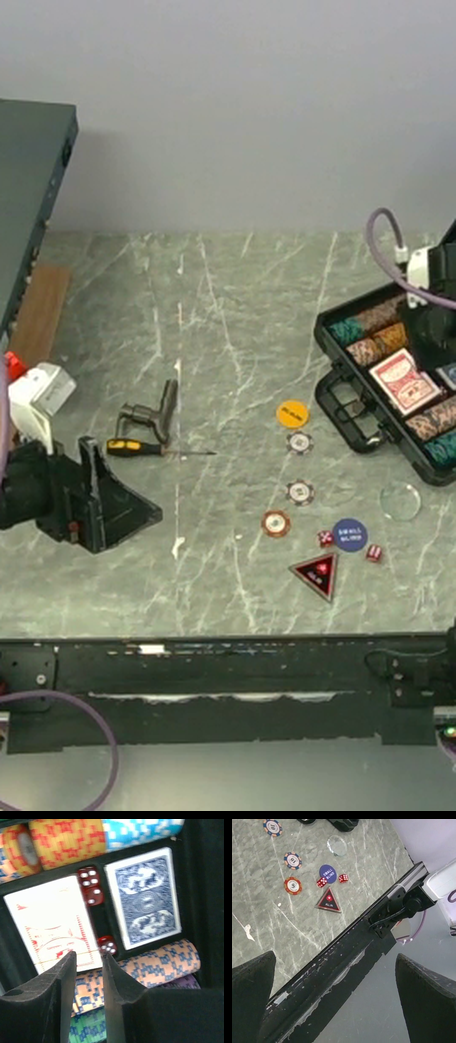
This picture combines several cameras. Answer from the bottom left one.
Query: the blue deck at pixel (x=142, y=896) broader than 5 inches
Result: No
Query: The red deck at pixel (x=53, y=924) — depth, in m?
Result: 0.189 metres
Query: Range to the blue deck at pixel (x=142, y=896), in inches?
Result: 7.9 inches
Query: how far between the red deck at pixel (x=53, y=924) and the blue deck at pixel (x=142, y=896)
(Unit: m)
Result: 0.091 metres
